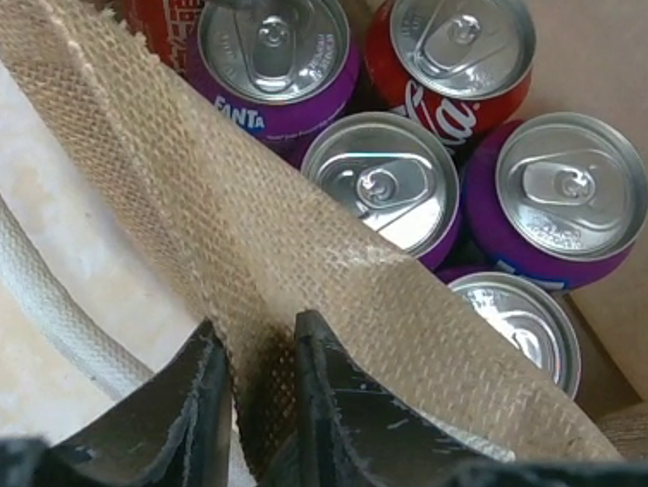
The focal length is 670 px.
Question: Going by the picture, should the purple can at column 556, row 188 be shifted left or right to make it more off-centre? Format: JSON
Answer: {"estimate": "right"}

Question: For someone opposite the camera, to bring the red Coca-Cola can at column 449, row 50 closer to the purple can at column 556, row 188, should I say move it to your right or left? Format: JSON
Answer: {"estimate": "left"}

Question: If you crop this photo from the top edge downward, is the red Coca-Cola can at column 449, row 50 the last of the two to be cut away, compared with the purple can at column 556, row 188? Format: JSON
Answer: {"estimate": "no"}

